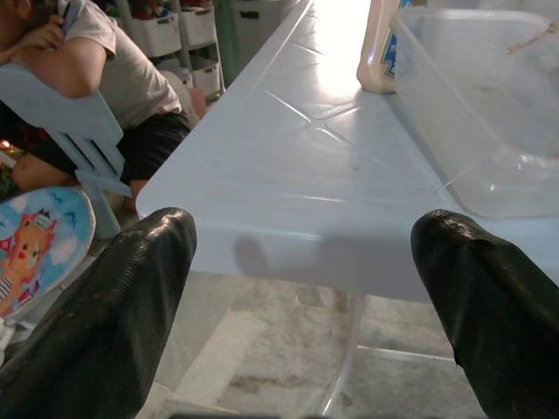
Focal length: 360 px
Operator: Is the point at (298, 182) more than 9 cm from where the picture was taken?
1: Yes
2: No
Robot: 1: Yes
Operator: closest to cam between the point at (381, 382) and the point at (173, 154)?
1: the point at (381, 382)
2: the point at (173, 154)
Robot: 2: the point at (173, 154)
Operator: How far does the point at (32, 268) sit from the point at (381, 382)?
1: 80.4 cm
2: 34.1 cm
3: 52.3 cm
4: 123.4 cm
Robot: 1: 80.4 cm
Operator: If you measured straight from the point at (298, 182) to the point at (409, 368) with a ruler, what would you get?
1: 18.6 cm
2: 38.4 cm
3: 79.0 cm
4: 162.8 cm
Robot: 3: 79.0 cm
Operator: Give me the direct distance from the point at (111, 155) to the point at (92, 87).
1: 43.4 cm
2: 81.2 cm
3: 151.8 cm
4: 23.2 cm
Robot: 4: 23.2 cm
Operator: The point at (111, 155) vs the point at (92, 87): how much deeper into the scene is the first?
1: 20.1 cm
2: 10.3 cm
Robot: 1: 20.1 cm
Operator: How far off is the point at (409, 368) from whoever took this picture?
1: 83.8 cm
2: 50.7 cm
3: 138.5 cm
4: 228.9 cm
Robot: 1: 83.8 cm
